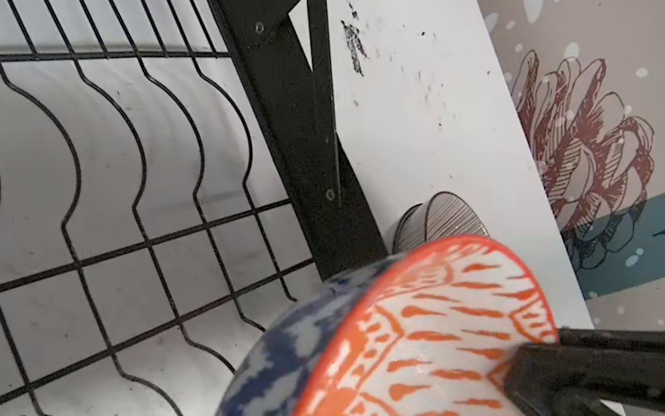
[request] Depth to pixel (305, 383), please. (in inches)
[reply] 3.3 inches.
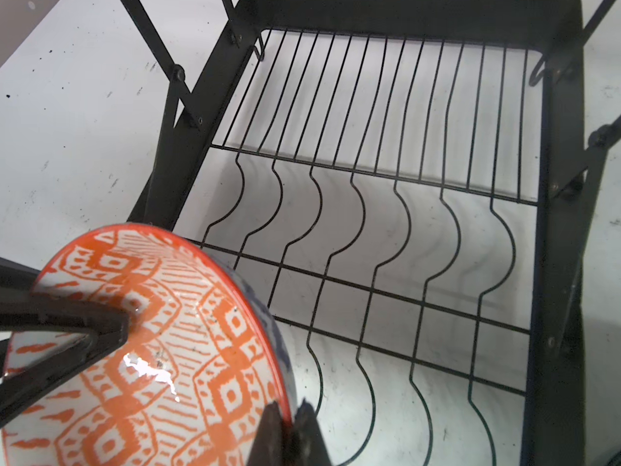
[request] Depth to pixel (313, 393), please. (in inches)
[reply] 9.4 inches.
